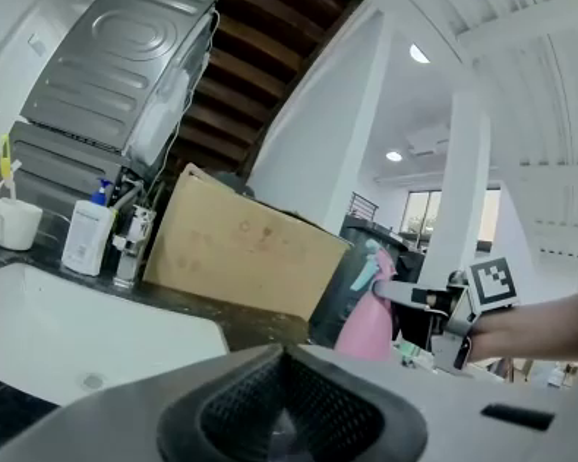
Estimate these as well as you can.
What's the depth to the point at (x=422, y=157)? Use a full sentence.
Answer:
The point at (x=422, y=157) appears at a camera distance of 2640 mm.
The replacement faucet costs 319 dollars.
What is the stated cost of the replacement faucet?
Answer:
The replacement faucet costs 319 dollars.
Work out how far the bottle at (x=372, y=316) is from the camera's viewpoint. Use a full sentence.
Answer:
Measured from the camera, the bottle at (x=372, y=316) is 303 mm away.
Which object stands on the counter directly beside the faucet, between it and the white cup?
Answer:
A white bottle with a blue pump
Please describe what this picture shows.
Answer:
The picture shows a tilted view of a sink area with a white basin, a pump bottle and a cardboard box on a dark counter, while a person's arm with a gripping device attached holds a pink spray bottle at the right.
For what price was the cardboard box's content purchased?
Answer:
The photo cannot show that.
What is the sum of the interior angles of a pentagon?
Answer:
The interior angles of a pentagon sum to 540 degrees.
